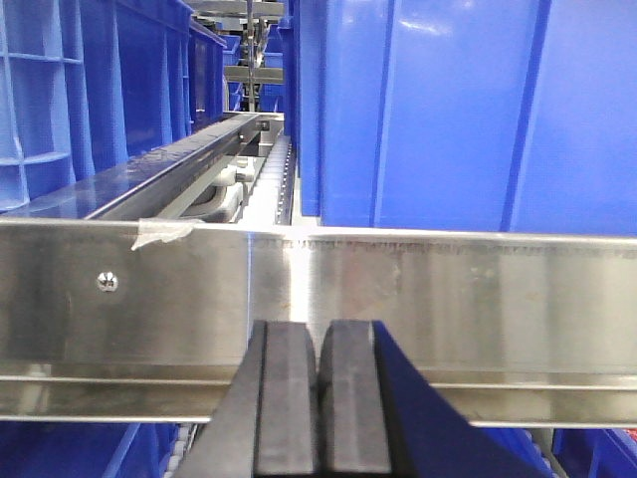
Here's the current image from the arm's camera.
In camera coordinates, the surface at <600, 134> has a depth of 23.2 centimetres.
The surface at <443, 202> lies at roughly 24.2 centimetres from the camera.
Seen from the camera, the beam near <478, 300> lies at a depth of 22.6 centimetres.
